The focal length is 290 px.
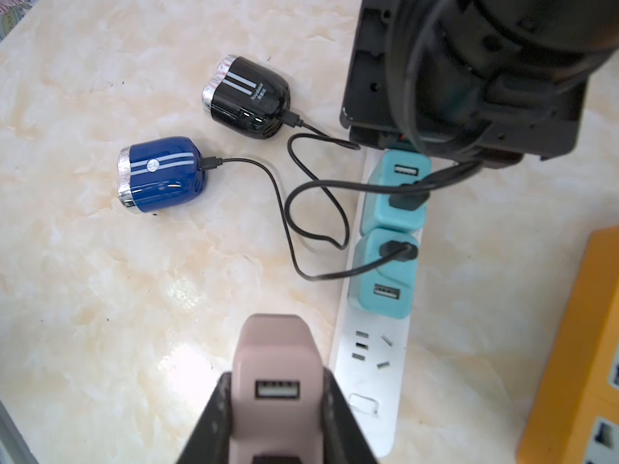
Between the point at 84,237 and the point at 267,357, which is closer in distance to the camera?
the point at 267,357

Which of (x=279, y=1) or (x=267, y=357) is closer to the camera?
(x=267, y=357)

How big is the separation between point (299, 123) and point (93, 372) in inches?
9.93

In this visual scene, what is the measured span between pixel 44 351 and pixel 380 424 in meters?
0.270

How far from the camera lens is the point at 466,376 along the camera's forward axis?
8.07 inches

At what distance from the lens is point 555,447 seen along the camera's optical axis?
17.5 cm

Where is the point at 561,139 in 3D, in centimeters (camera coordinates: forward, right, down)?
(14.1, 10.8, -3.8)

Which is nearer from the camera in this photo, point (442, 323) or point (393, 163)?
point (393, 163)

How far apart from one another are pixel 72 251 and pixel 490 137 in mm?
318

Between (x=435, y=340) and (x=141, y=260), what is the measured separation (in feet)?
0.776

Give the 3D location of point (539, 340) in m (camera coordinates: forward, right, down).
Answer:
(0.209, 0.146, 0.065)

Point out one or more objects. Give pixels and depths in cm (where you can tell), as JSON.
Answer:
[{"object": "black shaver", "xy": [250, 98], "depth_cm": 22.5}, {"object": "pink USB adapter", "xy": [273, 351], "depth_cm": 8.1}, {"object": "blue shaver", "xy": [160, 173], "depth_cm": 21.3}, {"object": "orange power strip", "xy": [617, 359]}, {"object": "white power strip", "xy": [373, 359], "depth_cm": 18.5}]

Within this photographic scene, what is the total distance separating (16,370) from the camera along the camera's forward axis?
215mm

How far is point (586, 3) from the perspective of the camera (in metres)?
0.075

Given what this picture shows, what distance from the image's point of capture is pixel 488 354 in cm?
20.8

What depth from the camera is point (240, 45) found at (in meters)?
0.276

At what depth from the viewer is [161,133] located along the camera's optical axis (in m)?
0.259

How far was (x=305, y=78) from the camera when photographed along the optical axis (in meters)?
0.263
